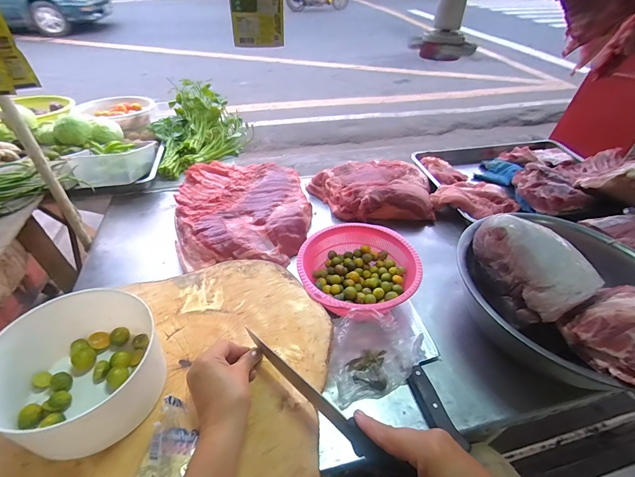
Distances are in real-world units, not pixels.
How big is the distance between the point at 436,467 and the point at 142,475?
0.29 m

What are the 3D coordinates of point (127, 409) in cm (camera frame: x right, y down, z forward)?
(-20.6, 18.5, 34.4)

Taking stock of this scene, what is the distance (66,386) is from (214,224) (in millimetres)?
408

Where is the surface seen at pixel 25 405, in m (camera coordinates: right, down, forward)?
(-0.348, 0.199, 0.378)

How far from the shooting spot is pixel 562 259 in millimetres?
501

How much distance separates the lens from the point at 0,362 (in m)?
0.35

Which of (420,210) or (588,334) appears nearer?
(588,334)

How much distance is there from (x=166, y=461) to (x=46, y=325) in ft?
0.74

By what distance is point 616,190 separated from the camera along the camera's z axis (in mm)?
843

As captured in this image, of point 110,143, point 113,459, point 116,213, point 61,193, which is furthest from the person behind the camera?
point 110,143

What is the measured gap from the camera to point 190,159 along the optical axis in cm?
96.9

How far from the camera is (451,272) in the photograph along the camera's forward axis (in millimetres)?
712

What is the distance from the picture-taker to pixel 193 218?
74.3cm

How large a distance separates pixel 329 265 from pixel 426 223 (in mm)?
340

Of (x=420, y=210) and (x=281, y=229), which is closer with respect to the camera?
(x=281, y=229)

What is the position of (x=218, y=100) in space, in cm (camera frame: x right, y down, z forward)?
(-33.6, -46.9, 107.7)

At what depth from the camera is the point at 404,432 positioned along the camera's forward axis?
0.29 m

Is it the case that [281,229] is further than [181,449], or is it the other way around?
[281,229]

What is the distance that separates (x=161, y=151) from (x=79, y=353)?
0.76m

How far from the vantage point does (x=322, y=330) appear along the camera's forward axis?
0.50m

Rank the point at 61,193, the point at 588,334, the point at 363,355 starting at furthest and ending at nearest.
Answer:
1. the point at 61,193
2. the point at 363,355
3. the point at 588,334

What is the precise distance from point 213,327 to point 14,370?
23.0 cm

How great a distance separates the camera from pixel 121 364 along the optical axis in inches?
16.58
